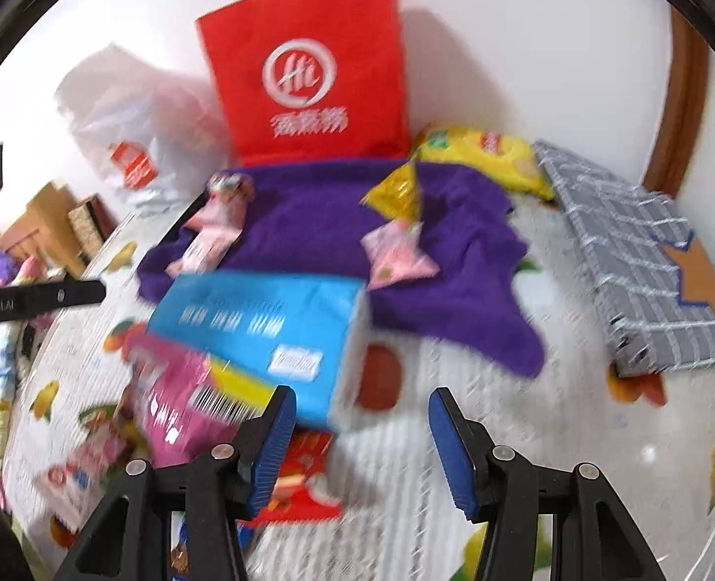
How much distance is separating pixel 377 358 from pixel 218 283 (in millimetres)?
123

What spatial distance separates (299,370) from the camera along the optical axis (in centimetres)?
15.0

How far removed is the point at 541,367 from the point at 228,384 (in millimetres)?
203

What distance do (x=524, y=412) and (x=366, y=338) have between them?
0.402ft

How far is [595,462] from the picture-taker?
5.27 inches

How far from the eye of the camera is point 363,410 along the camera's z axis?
0.189 m

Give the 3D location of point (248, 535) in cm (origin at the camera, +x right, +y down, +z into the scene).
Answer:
(-6.7, 14.5, 13.1)

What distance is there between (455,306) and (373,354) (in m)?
0.068

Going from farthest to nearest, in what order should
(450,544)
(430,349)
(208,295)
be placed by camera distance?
(430,349)
(208,295)
(450,544)

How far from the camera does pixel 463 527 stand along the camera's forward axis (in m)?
0.129

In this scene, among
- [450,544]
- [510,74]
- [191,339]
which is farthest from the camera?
[510,74]

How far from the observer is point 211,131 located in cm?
36.5

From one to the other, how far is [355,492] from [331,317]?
0.350 feet

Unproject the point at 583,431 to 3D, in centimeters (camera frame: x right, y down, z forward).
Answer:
(15.6, 9.3, 15.0)

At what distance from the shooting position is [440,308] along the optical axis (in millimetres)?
193

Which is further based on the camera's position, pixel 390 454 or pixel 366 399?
pixel 366 399

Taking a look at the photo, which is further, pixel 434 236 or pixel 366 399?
pixel 434 236

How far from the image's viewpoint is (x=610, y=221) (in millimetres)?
262

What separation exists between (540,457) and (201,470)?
0.624 ft

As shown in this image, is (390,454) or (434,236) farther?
(434,236)

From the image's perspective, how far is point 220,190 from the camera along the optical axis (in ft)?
0.986

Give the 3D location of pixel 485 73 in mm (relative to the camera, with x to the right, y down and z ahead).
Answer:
(175, -309, 320)

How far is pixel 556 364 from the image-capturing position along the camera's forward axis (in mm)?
187
